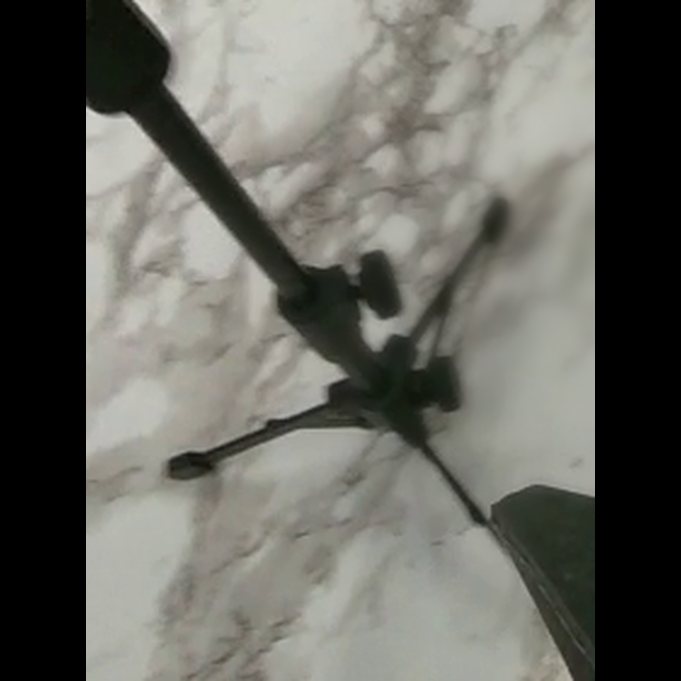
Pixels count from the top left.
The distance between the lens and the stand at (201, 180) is 0.223 metres.
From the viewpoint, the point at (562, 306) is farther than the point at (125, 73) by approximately 0.251 metres.
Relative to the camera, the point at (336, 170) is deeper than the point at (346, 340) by 0.180 metres.
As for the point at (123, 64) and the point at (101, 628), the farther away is the point at (101, 628).
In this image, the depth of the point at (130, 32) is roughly 0.175 metres.
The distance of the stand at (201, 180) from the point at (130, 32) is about 0.053 metres.
